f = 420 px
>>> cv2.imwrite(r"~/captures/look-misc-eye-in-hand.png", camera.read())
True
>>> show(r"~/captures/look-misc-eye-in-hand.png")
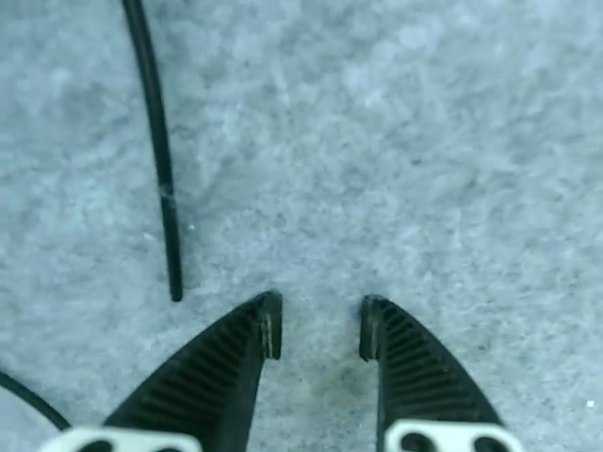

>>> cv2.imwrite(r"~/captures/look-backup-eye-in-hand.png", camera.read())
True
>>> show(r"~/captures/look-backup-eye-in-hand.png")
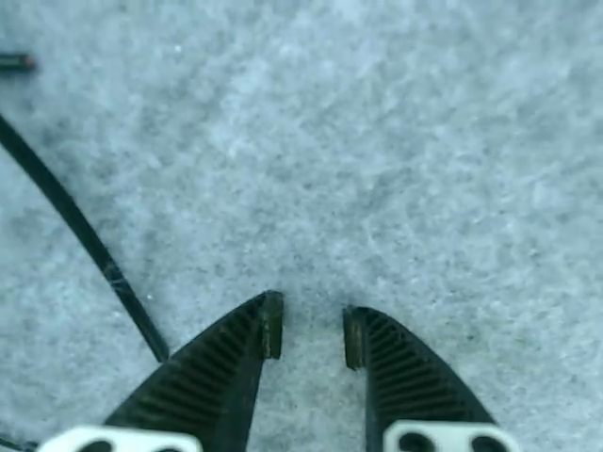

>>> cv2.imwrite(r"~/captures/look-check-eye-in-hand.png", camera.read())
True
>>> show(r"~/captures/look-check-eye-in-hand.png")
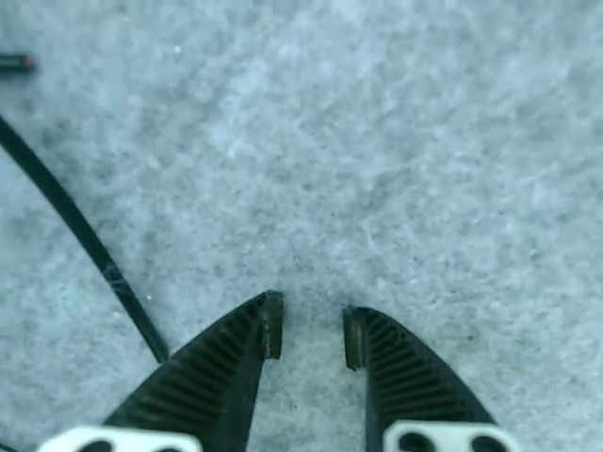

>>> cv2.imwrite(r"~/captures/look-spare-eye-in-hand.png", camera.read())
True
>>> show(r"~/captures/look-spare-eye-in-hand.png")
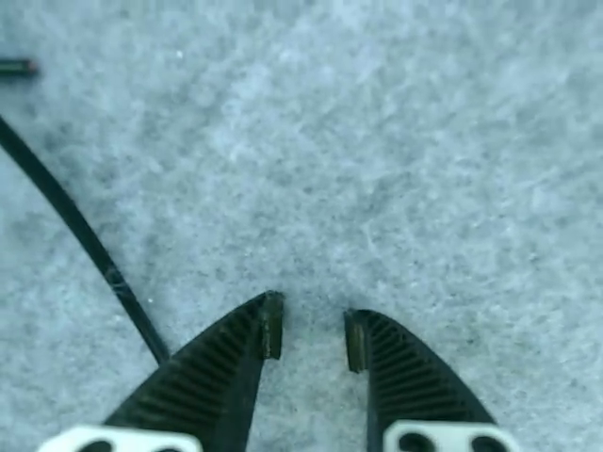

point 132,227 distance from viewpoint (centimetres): 14.3
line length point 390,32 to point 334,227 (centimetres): 5.9
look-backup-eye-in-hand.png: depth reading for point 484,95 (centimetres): 11.1
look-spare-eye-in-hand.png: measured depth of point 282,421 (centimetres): 16.4
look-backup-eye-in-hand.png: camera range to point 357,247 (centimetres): 13.3
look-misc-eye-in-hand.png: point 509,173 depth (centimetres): 10.3
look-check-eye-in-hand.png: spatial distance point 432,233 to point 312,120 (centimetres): 5.1
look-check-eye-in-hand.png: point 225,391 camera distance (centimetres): 8.7
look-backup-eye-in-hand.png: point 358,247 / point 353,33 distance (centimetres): 6.1
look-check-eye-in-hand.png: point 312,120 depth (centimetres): 12.4
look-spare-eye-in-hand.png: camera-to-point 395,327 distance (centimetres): 11.4
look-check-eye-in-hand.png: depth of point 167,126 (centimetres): 12.8
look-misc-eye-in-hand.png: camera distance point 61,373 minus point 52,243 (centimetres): 2.4
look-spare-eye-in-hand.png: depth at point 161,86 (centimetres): 12.8
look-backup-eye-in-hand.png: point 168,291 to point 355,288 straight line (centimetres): 6.5
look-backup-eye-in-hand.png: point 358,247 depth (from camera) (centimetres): 13.3
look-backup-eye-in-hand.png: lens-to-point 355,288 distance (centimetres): 13.9
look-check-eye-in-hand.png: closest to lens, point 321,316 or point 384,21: point 384,21
